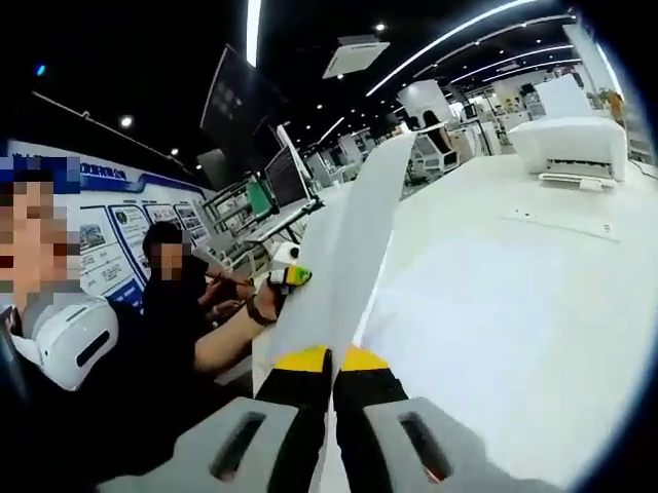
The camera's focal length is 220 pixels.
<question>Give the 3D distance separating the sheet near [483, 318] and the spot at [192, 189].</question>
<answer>The vector from the sheet near [483, 318] to the spot at [192, 189] has a length of 5.521 m.</answer>
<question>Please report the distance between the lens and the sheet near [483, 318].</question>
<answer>Looking through the camera, the sheet near [483, 318] is about 0.201 m away.</answer>
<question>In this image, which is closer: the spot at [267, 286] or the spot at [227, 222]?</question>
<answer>Of the spot at [267, 286] and the spot at [227, 222], the shallower in depth is the spot at [267, 286].</answer>
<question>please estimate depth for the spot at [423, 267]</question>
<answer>The spot at [423, 267] lies at roughly 0.359 m from the camera.</answer>
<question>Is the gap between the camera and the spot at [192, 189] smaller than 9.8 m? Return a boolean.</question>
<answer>true</answer>
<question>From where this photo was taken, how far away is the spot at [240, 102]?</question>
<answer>From the look of it, the spot at [240, 102] is 0.644 m from the camera.</answer>
